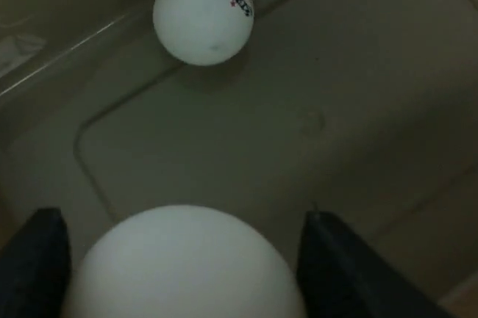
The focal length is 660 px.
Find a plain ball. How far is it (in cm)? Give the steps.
Pixel: (204, 9)
Endpoints: (153, 15), (254, 15)
Size in the image = 254 - 153 = 101 px
True size ≈ 4.0 cm
Depth = focal length · true size / size in the image = 660 · 4.0 / 101 = 26.1 cm
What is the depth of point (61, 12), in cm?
27.1
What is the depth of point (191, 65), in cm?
28.4
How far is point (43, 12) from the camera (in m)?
0.26
